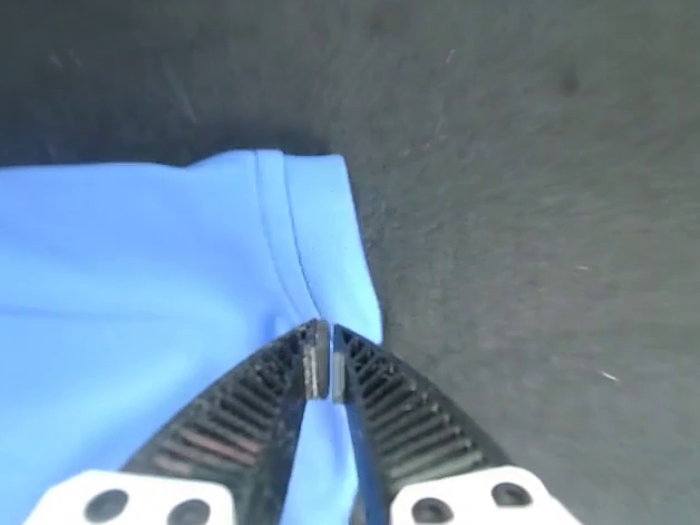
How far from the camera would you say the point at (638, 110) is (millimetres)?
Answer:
148
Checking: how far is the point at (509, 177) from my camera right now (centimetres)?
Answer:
15.4
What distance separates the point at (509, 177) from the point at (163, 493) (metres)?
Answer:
0.124
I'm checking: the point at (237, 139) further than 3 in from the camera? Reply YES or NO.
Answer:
YES
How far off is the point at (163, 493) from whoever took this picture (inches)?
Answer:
2.9
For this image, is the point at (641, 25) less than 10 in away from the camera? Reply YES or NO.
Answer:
YES
